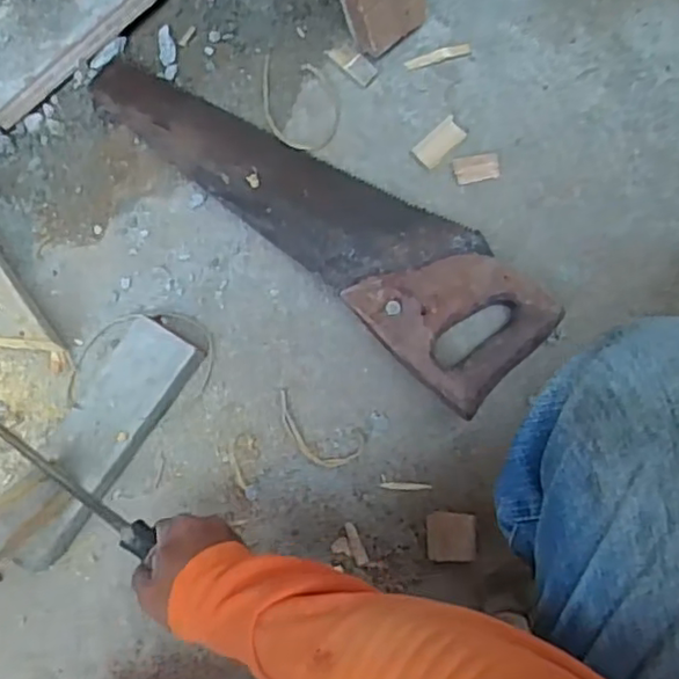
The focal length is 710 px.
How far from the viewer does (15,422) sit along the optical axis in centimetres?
64.0

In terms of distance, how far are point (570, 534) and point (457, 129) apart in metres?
0.41

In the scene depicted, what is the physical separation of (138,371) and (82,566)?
0.586 ft

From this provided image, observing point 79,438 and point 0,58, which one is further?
point 0,58

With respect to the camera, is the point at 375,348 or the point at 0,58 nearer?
the point at 375,348

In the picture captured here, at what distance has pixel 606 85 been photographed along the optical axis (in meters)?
0.66

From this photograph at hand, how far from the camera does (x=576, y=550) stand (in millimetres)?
323

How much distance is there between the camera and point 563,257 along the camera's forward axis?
0.63m

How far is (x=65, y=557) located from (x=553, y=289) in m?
0.49

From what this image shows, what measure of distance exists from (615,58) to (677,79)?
59 mm

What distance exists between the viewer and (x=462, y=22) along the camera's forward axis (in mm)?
662

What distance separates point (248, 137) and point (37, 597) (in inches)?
17.70

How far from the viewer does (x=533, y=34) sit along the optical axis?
663 mm

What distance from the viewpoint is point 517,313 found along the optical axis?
1.935 feet

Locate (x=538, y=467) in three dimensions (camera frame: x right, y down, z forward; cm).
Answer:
(10.2, 6.6, 36.5)

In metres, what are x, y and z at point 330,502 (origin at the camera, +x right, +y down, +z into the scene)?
(-0.007, 0.140, 0.610)

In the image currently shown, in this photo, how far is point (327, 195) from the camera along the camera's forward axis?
0.63 meters

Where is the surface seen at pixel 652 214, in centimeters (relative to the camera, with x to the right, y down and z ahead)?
(28.0, -11.1, 63.5)

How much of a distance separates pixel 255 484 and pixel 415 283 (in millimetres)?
222

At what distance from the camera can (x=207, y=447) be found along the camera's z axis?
0.62 metres
